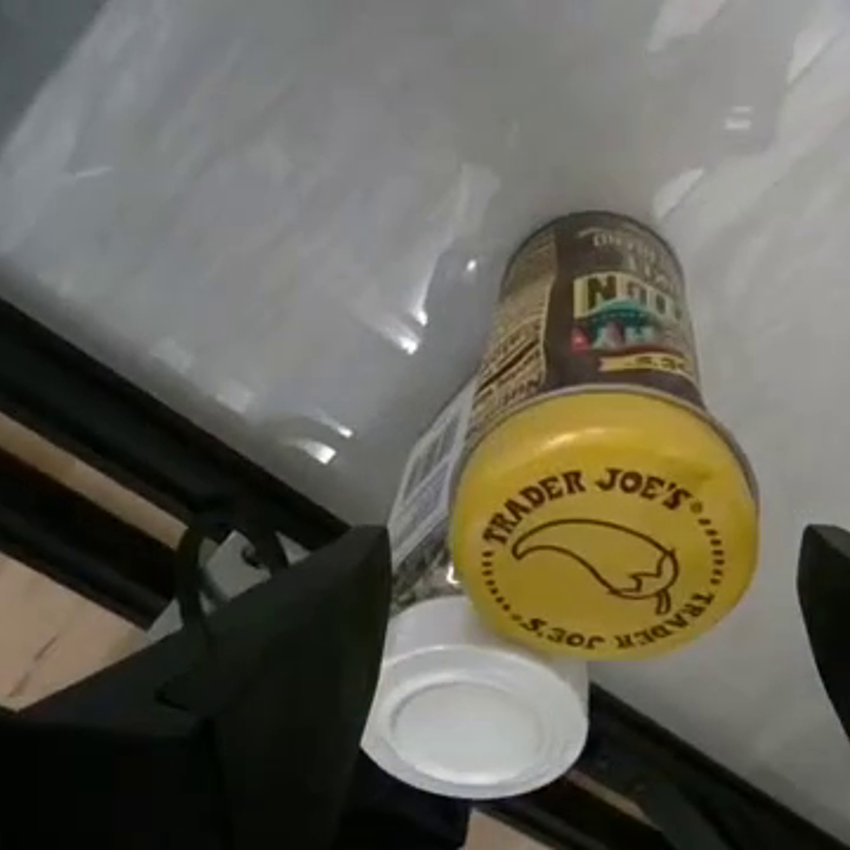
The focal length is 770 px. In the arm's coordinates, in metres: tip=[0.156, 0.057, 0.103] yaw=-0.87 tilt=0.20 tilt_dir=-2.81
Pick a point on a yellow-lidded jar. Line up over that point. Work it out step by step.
Yellow-lidded jar: pixel (598, 539)
Spot straight below the gripper: (604, 519)
Error right in the picture ≈ 0.000 m
Error up in the picture ≈ -0.004 m
Picture right, in the arm's axes = (cos(yaw), sin(yaw)) = (cos(-0.87), sin(-0.87)) = (0.645, -0.764)
Picture up, in the arm's axes = (-sin(yaw), cos(yaw)) = (0.764, 0.645)
Move = error right × picture right + error up × picture up = 0.000 × (0.645, -0.764) + (-0.004) × (0.764, 0.645) = (-0.003, -0.003) m
New position = tip + move = (0.156, 0.057) + (-0.003, -0.003) = (0.153, 0.054) m
Length of the move = √((-0.003)² + (-0.003)²) = 0.004 m
Lined up before moving (within 0.02 m)? 0.004 < 0.02, so yes
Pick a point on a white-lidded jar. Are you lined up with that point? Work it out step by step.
White-lidded jar: pixel (475, 723)
Spot straight below the gripper: (604, 519)
Error right in the picture ≈ -0.022 m
Error up in the picture ≈ -0.049 m
Picture right, in the arm's axes = (cos(yaw), sin(yaw)) = (cos(-0.87), sin(-0.87)) = (0.645, -0.764)
Picture up, in the arm's axes = (-sin(yaw), cos(yaw)) = (0.764, 0.645)
Move = error right × picture right + error up × picture up = -0.022 × (0.645, -0.764) + (-0.049) × (0.764, 0.645) = (-0.052, -0.015) m
New position = tip + move = (0.156, 0.057) + (-0.052, -0.015) = (0.104, 0.042) m
Length of the move = √((-0.052)² + (-0.015)²) = 0.054 m
Lined up (within 0.02 m)? 0.054 ≥ 0.02, so no
